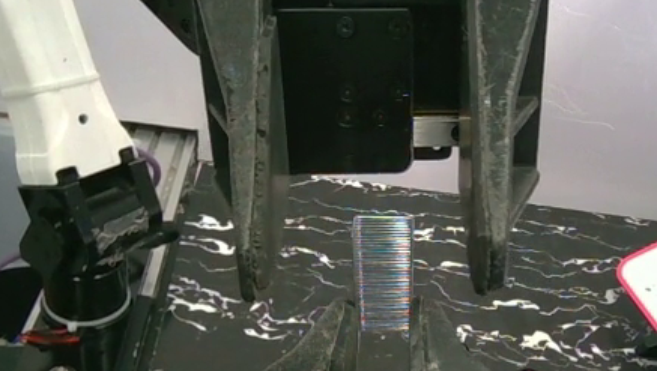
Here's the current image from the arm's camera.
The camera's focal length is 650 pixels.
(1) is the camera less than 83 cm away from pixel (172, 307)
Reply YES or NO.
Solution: YES.
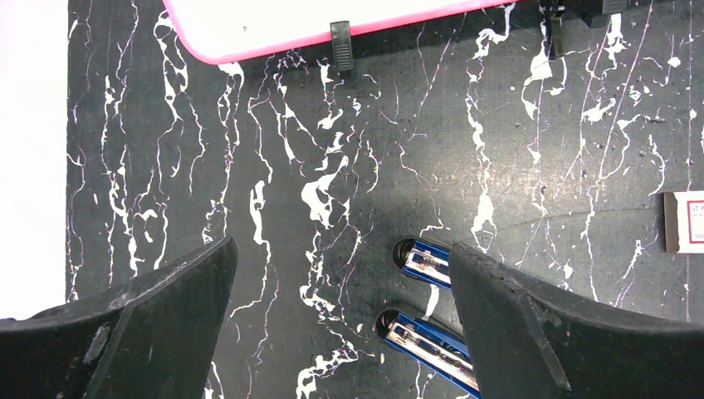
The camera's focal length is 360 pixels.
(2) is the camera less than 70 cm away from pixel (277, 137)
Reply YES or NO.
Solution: YES.
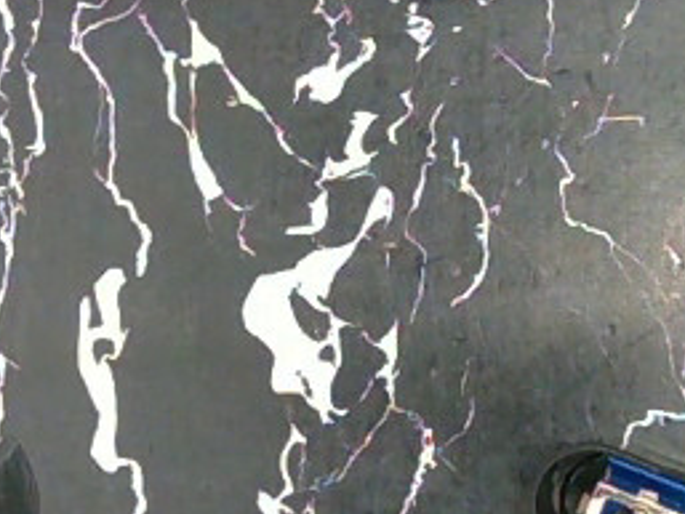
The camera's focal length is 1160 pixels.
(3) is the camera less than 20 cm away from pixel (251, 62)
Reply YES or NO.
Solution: NO.
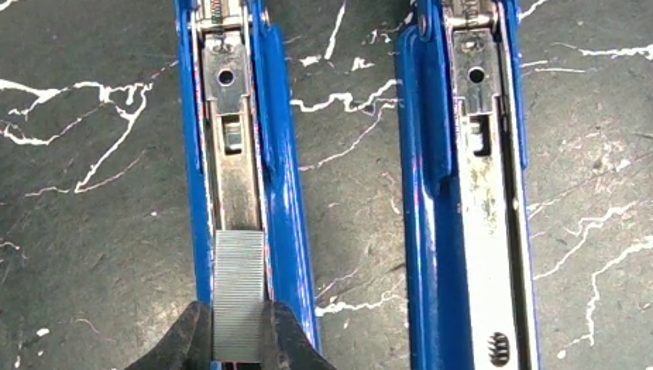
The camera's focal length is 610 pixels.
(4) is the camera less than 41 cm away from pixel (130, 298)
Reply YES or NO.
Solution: YES.
